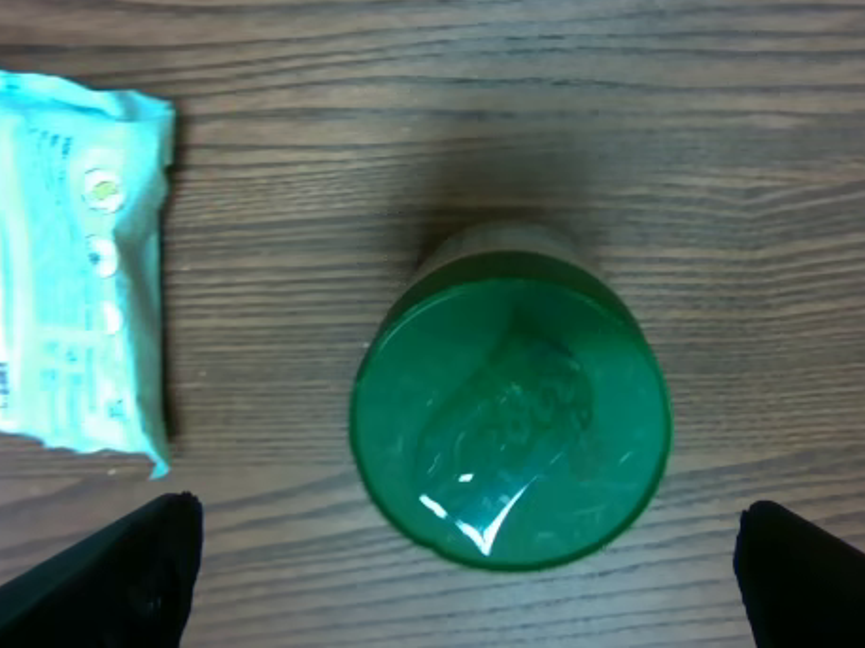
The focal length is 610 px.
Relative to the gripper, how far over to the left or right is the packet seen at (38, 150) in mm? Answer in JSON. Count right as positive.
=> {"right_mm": -125}
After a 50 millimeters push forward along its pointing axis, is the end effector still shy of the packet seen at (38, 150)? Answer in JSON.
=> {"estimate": true}
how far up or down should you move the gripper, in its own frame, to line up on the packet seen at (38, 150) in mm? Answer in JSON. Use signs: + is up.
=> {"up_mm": 40}
